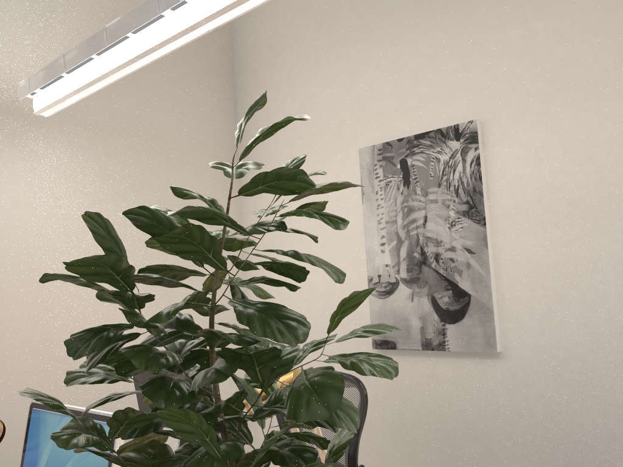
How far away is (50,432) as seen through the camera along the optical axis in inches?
59.1

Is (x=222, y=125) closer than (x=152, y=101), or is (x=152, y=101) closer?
(x=152, y=101)

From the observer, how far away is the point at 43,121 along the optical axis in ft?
9.37

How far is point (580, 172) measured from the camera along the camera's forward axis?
2495 mm

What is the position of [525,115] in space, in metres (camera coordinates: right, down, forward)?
(1.06, -0.62, 2.66)

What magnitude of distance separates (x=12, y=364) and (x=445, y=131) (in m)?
2.48

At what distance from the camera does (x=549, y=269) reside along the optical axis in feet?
8.42

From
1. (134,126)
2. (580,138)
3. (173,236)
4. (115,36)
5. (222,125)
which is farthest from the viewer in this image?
(222,125)

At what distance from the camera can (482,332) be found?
271cm

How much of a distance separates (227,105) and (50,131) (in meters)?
1.36

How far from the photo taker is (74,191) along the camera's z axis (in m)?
2.95

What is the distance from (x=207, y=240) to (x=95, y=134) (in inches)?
106

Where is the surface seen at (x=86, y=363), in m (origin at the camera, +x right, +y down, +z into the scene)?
(-0.31, 0.17, 0.75)

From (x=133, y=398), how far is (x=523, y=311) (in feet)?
7.16

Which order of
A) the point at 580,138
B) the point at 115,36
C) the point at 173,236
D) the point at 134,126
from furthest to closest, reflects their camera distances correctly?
the point at 134,126 > the point at 580,138 > the point at 115,36 > the point at 173,236

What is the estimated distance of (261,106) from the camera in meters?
0.87

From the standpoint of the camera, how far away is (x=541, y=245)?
2.59m

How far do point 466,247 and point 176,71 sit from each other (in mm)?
2206

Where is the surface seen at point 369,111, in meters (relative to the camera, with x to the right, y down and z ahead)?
(0.35, -0.78, 3.24)

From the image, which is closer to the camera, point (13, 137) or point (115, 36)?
point (115, 36)

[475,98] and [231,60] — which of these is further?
[231,60]

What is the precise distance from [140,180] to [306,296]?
4.15 ft

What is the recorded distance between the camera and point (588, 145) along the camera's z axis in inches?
97.5
